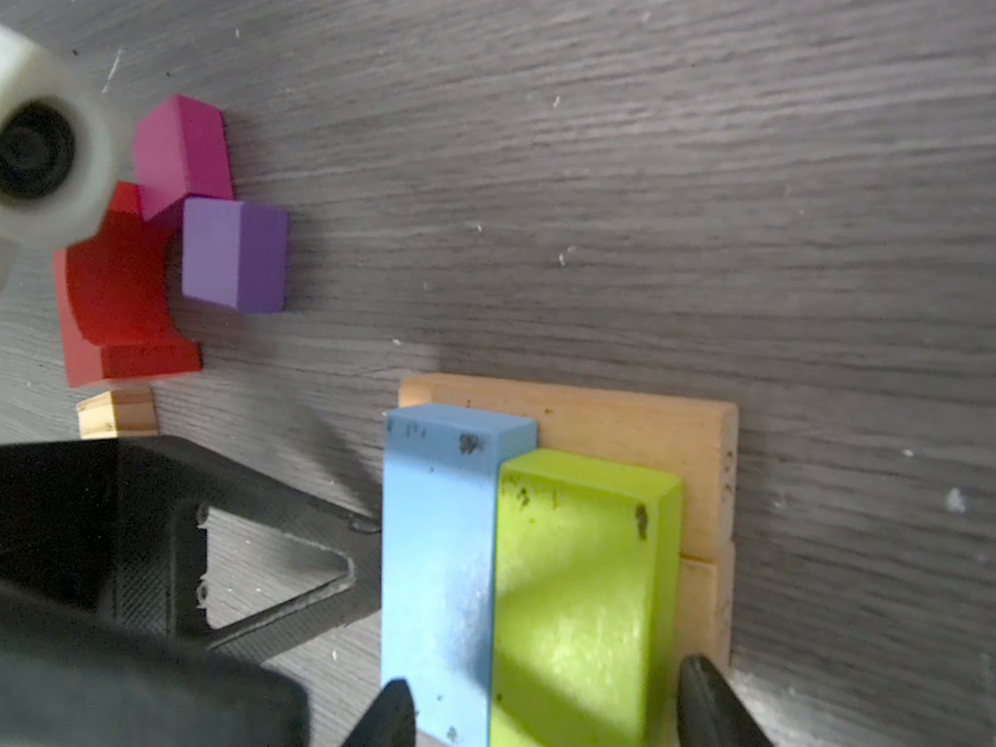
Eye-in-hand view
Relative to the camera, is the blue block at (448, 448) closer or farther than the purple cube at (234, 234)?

closer

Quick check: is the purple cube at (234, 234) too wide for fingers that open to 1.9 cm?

yep

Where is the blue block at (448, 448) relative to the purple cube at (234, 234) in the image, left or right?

right

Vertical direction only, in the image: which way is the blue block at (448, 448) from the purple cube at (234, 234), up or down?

down

